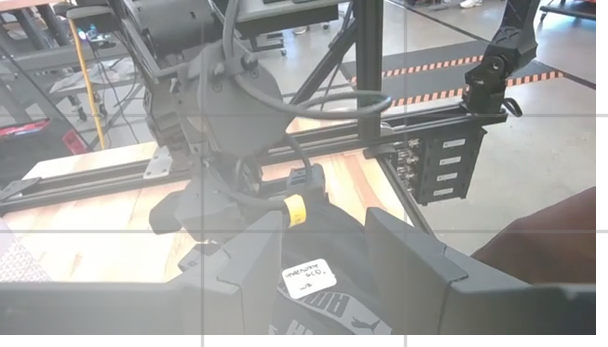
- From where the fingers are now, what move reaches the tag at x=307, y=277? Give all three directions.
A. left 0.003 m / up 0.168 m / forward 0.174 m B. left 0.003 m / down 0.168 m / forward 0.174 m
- B
